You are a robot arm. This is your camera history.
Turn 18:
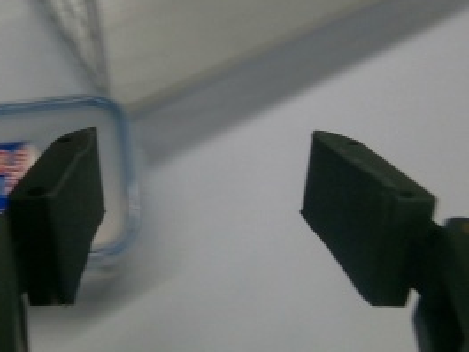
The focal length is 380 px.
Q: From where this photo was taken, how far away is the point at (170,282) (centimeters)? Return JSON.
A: {"answer_cm": 20.3}
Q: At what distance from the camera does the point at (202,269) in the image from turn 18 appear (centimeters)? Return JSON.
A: {"answer_cm": 21.0}
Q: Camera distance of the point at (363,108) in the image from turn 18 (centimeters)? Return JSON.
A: {"answer_cm": 28.7}
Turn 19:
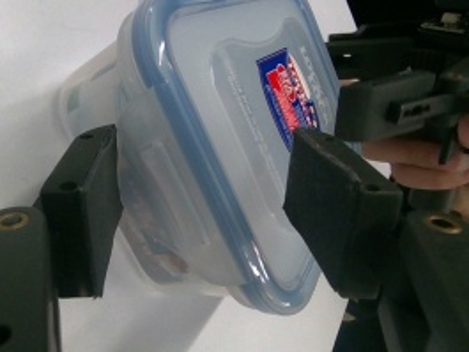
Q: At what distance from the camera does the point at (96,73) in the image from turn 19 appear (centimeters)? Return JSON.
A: {"answer_cm": 10.2}
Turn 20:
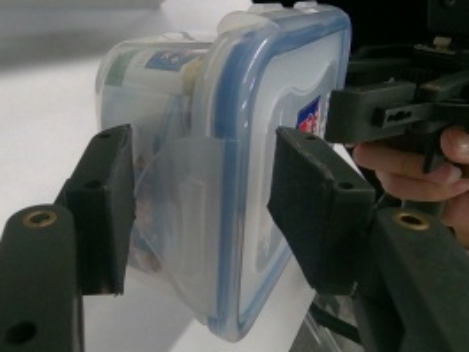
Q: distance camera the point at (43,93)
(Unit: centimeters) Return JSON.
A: {"answer_cm": 21.0}
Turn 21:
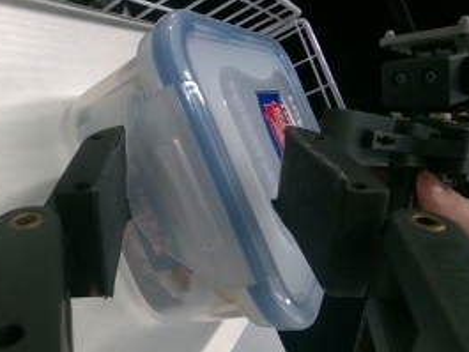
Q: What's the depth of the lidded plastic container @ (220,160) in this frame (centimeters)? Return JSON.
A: {"answer_cm": 12.1}
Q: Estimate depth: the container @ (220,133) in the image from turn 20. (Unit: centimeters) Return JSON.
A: {"answer_cm": 9.8}
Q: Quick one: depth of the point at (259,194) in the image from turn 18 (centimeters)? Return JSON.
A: {"answer_cm": 23.9}
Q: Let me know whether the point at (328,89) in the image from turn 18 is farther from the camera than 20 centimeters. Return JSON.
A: {"answer": true}
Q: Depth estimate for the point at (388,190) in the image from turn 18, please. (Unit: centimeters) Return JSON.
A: {"answer_cm": 8.3}
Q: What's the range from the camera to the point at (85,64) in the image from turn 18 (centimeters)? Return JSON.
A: {"answer_cm": 25.3}
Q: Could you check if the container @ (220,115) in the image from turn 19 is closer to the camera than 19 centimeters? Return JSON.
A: {"answer": true}
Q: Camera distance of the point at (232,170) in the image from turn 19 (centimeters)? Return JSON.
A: {"answer_cm": 9.3}
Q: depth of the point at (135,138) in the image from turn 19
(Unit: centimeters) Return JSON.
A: {"answer_cm": 9.0}
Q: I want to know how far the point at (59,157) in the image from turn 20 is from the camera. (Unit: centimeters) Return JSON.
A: {"answer_cm": 20.1}
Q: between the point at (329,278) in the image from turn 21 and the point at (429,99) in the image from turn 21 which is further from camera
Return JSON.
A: {"answer": "point at (429,99) in the image from turn 21"}
